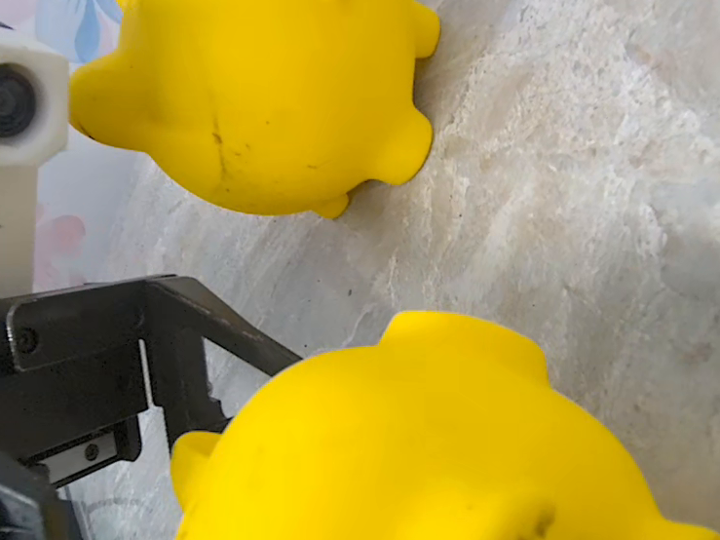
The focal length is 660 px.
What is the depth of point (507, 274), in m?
0.211
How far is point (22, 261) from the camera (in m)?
0.209
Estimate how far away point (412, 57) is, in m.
0.243
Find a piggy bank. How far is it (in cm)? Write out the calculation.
Location: (257, 70)
Edge pixels: (122, 21), (412, 78)
Span in pixels = sqrt((412 - 122)^2 + (78 - 21)^2) = 296 px
Physical span: about 9.7 cm
Distance = focal length * physical span / span in pixels = 660 * 9.7 / 296 = 21.6 cm
